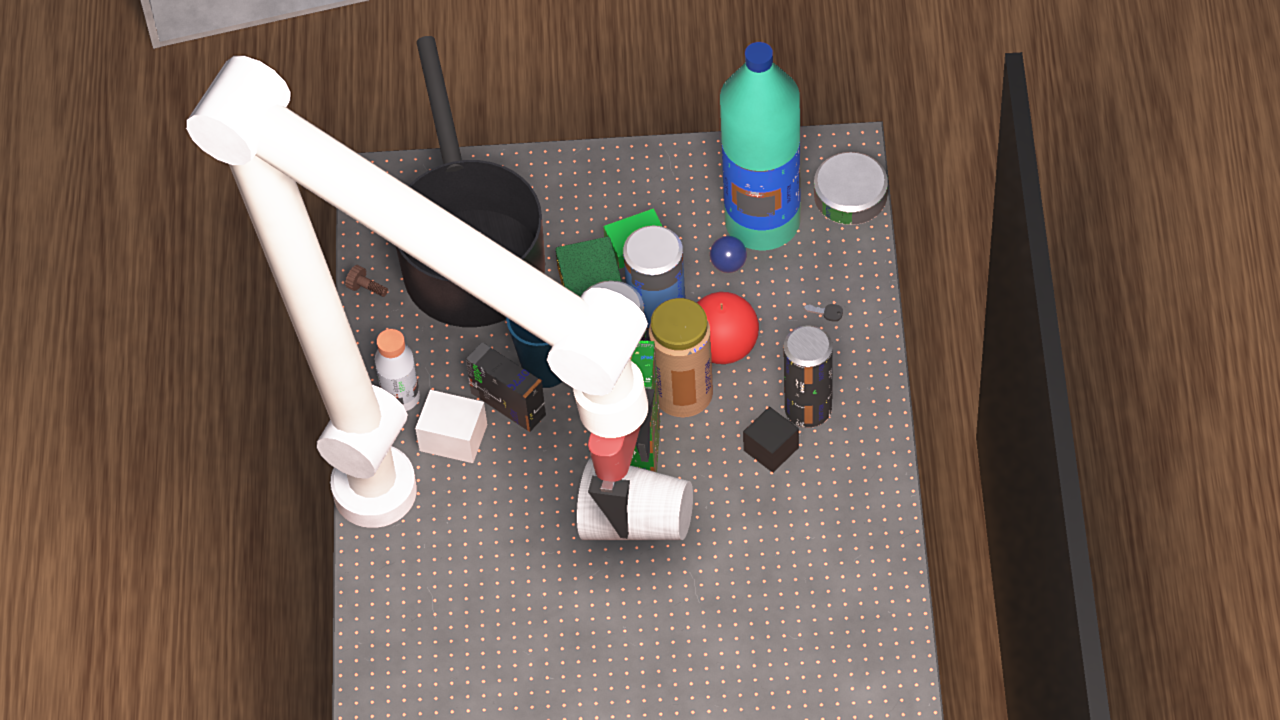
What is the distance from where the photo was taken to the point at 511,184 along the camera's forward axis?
12.790ft

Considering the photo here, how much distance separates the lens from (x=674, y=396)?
3.760m

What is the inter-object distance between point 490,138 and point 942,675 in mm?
1084

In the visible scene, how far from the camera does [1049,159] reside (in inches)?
192.57

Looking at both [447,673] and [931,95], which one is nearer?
[447,673]

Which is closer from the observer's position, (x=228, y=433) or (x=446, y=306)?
(x=446, y=306)

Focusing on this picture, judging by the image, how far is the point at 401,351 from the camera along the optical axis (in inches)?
147.18

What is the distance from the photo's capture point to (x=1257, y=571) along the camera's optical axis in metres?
4.510

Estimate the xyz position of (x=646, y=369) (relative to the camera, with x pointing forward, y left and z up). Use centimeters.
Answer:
(364.1, -0.7, -1.0)

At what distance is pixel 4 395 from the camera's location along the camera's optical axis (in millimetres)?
4747

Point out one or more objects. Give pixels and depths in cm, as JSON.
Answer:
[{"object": "box", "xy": [506, 386], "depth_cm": 375.0}, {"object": "can", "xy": [808, 376], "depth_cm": 369.3}]

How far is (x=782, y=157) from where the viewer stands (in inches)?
148.85

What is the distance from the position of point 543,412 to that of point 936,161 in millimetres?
1269

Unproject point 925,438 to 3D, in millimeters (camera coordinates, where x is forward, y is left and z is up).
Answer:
(4644, -390, -107)

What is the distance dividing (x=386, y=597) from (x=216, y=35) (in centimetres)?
161.6

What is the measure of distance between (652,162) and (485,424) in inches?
16.06

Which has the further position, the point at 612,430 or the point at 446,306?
the point at 446,306

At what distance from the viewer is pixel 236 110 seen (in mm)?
3185
